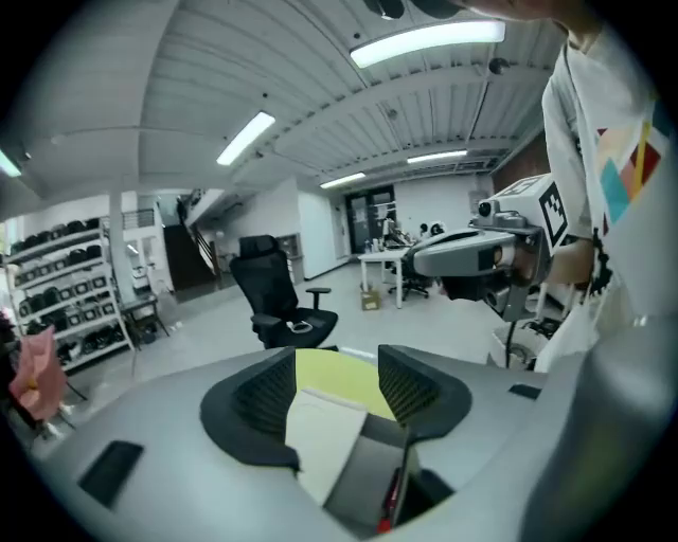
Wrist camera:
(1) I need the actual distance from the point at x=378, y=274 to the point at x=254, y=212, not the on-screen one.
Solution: about 4.09 m
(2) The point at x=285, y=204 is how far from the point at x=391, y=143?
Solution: about 2.86 m
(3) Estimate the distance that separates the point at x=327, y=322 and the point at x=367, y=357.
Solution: about 0.57 m
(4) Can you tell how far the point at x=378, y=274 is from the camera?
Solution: about 3.81 m
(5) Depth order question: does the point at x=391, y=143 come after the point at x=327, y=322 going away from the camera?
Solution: yes
